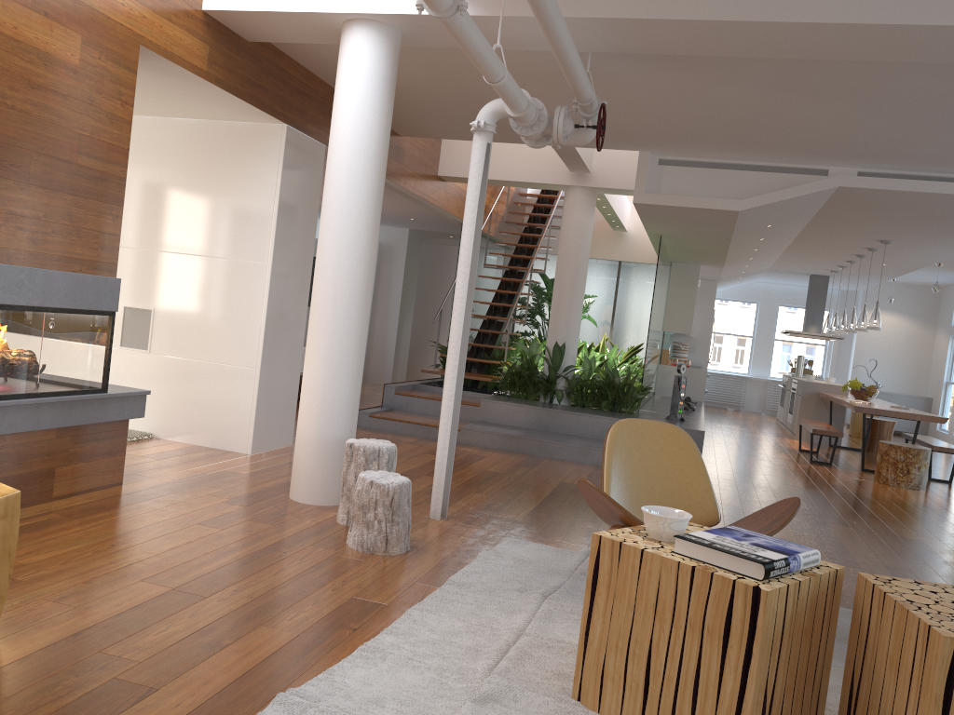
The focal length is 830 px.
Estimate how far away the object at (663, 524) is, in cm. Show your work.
Opposite edges: (643, 516), (692, 516)
Physical size ≈ 14.7 cm
Apparent size = 692 − 643 = 49 px
Depth = focal length × physical size / apparent size = 830 × 14.7 / 49 = 249.0 cm
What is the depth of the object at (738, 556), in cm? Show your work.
Opposite edges: (680, 534), (804, 569)
Physical size ≈ 36.6 cm
Apparent size = √((804 − 680)² + (569 − 534)²) = 129 px
Depth = focal length × physical size / apparent size = 830 × 36.6 / 129 = 235.5 cm
